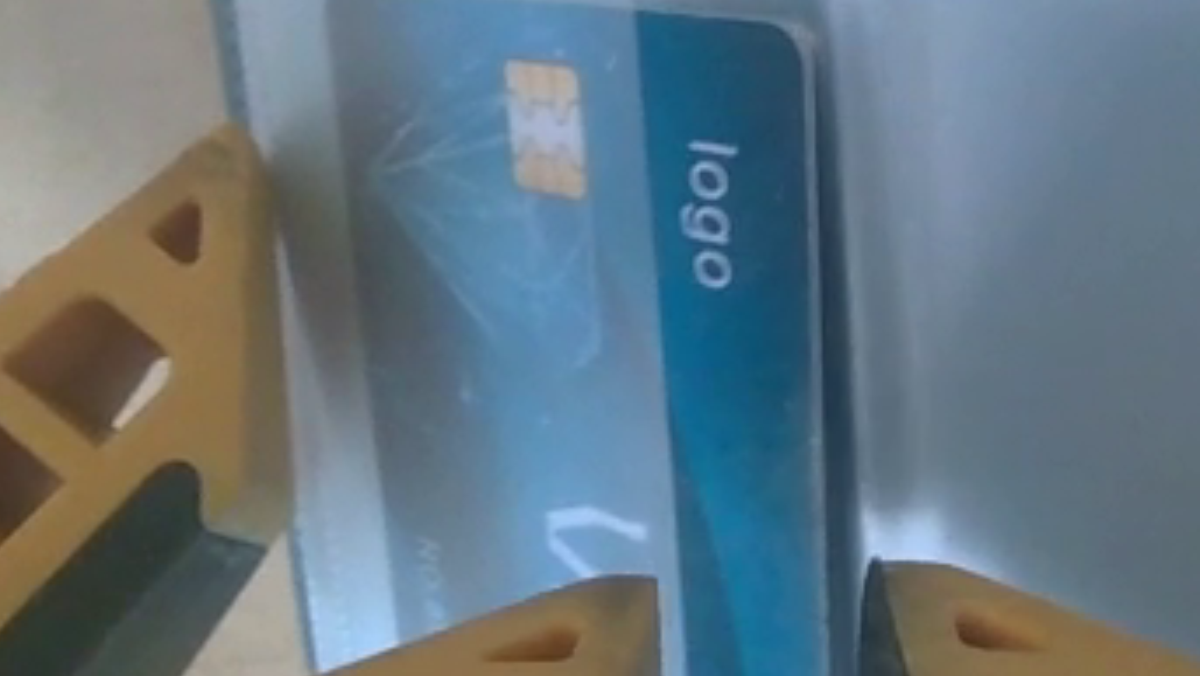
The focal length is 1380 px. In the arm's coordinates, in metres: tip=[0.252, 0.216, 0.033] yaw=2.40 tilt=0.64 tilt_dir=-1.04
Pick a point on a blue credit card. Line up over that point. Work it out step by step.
Blue credit card: pixel (544, 359)
Going straight down, the gripper lands at: (938, 487)
Gap right in the image ≈ -0.039 m
Gap up in the image ≈ 0.002 m
Image right, in the arm's axes = (cos(yaw), sin(yaw)) = (cos(2.40), sin(2.40)) = (-0.737, 0.675)
Image up, in the arm's axes = (-sin(yaw), cos(yaw)) = (-0.675, -0.737)
Move = gap right × image right + gap up × image up = -0.039 × (-0.737, 0.675) + 0.002 × (-0.675, -0.737) = (0.027, -0.028) m
New position = tip + move = (0.252, 0.216) + (0.027, -0.028) = (0.279, 0.188) m
Length of the move = √(0.027² + (-0.028)²) = 0.039 m
Lined up to begin with (within 0.02 m)? 0.039 ≥ 0.02, so no
